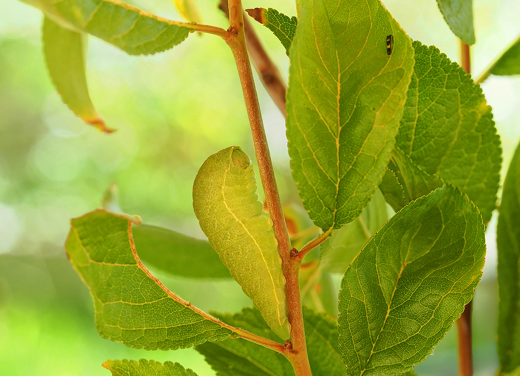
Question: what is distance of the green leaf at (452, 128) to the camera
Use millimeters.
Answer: 134 millimeters.

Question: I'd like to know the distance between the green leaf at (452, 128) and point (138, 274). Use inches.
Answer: 2.6 inches.

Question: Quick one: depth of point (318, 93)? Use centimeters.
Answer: 10.5 centimeters.

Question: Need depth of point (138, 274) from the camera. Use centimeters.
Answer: 12.7 centimeters.

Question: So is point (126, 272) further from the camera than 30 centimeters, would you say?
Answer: No.

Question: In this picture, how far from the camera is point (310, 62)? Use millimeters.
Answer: 103 millimeters.

